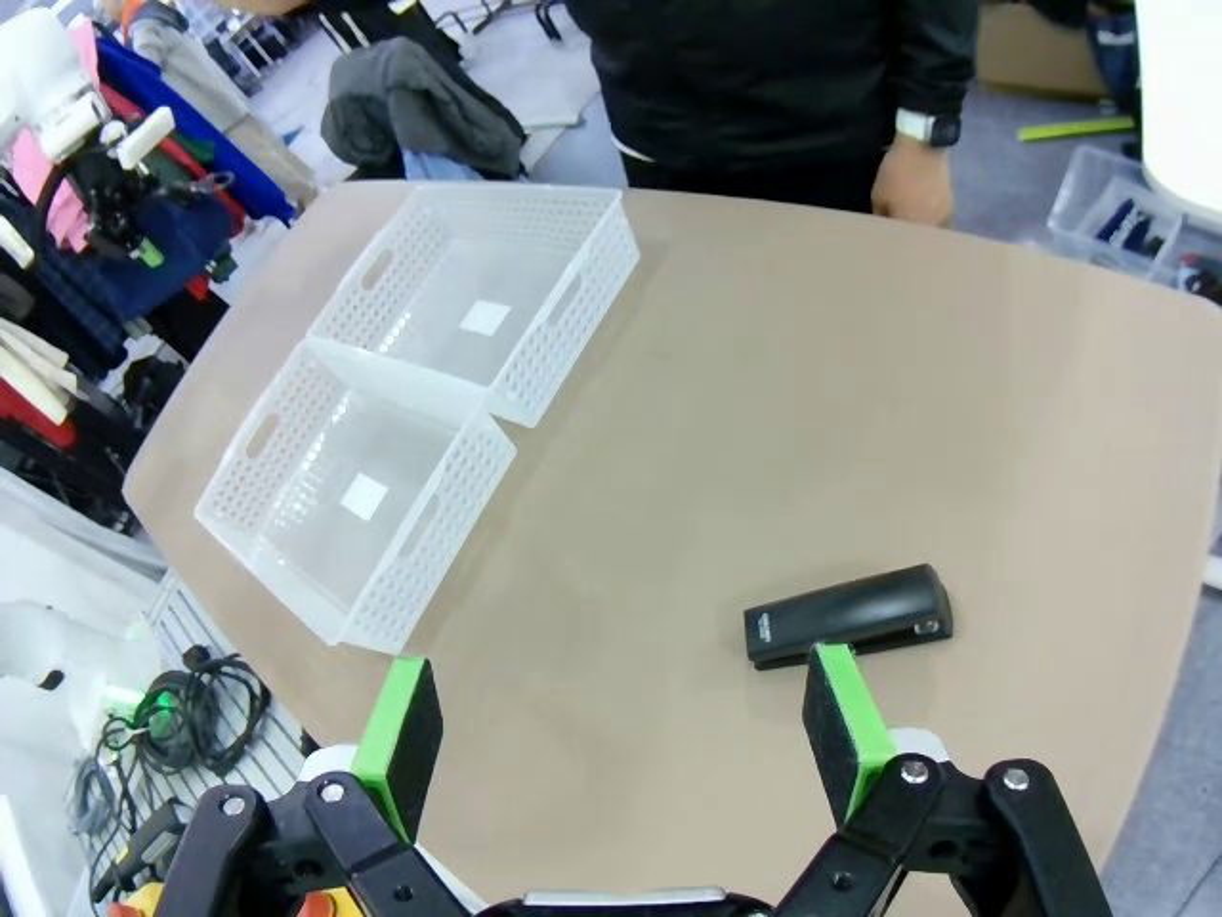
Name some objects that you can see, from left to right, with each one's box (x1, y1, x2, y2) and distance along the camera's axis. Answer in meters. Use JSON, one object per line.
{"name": "white plastic basket", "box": [195, 342, 516, 653], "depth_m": 0.629}
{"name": "white plastic basket", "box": [309, 183, 640, 426], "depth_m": 0.672}
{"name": "gray jacket", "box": [321, 36, 525, 178], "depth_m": 1.867}
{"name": "black stapler", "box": [745, 564, 953, 669], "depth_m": 0.333}
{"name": "wristwatch", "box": [895, 109, 960, 149], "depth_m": 0.560}
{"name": "cardboard box", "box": [978, 2, 1107, 99], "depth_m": 1.532}
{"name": "clear plastic bin", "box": [1048, 145, 1184, 277], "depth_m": 1.379}

